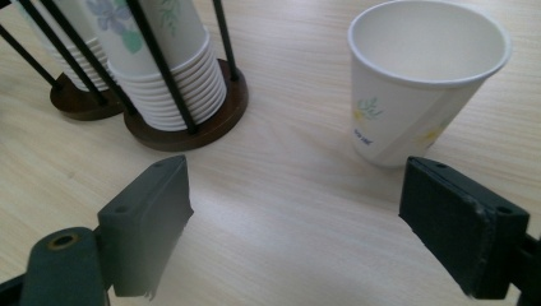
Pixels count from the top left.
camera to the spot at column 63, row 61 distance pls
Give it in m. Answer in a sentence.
In this image, the depth of the spot at column 63, row 61 is roughly 0.230 meters.
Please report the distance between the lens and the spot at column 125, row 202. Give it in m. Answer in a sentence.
The camera sees the spot at column 125, row 202 at a depth of 0.068 meters.
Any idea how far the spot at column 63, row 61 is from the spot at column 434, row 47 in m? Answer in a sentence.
The vector from the spot at column 63, row 61 to the spot at column 434, row 47 has a length of 0.279 meters.
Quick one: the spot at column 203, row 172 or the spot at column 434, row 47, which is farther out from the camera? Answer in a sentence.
Between the spot at column 434, row 47 and the spot at column 203, row 172, the more distant from the lens is the spot at column 203, row 172.
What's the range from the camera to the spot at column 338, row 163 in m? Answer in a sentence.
From where the picture was taken, the spot at column 338, row 163 is about 0.191 meters away.
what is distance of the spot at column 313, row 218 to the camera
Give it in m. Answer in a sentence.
The spot at column 313, row 218 lies at roughly 0.170 meters from the camera.
